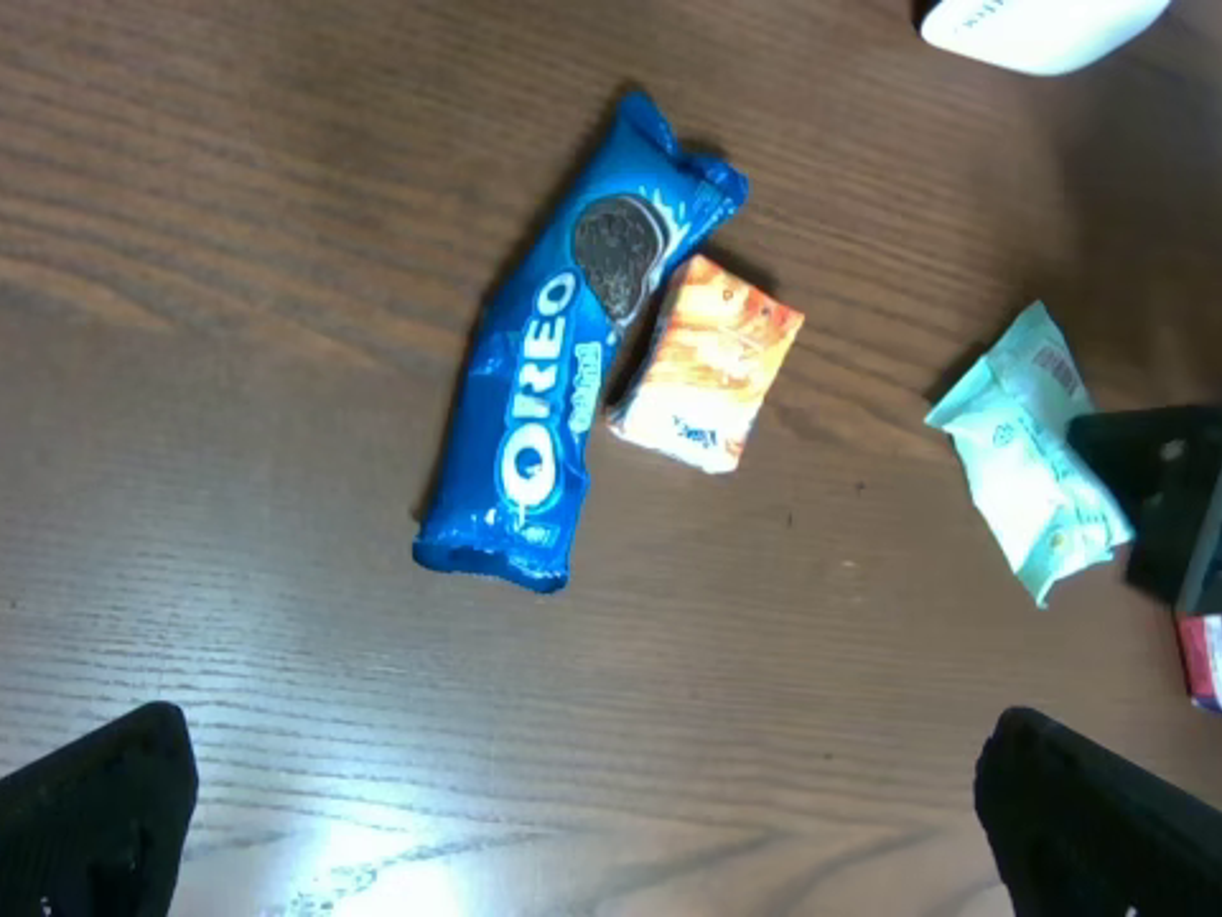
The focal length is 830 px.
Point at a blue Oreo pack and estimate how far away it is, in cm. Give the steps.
Location: (658, 194)
Opposite edges: (468, 572), (672, 133)
Apparent size = sqrt((672 - 468)^2 + (572 - 133)^2) = 484 px
Actual size ≈ 18.7 cm
Depth = focal length * actual size / apparent size = 830 * 18.7 / 484 = 32.1 cm
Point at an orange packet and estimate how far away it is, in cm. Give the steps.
Location: (724, 334)
Opposite edges: (667, 451), (747, 283)
Apparent size = sqrt((747 - 667)^2 + (451 - 283)^2) = 186 px
Actual size ≈ 7.1 cm
Depth = focal length * actual size / apparent size = 830 * 7.1 / 186 = 31.7 cm
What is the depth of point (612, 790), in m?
0.356
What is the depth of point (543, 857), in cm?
35.0
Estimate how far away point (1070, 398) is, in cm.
37.3
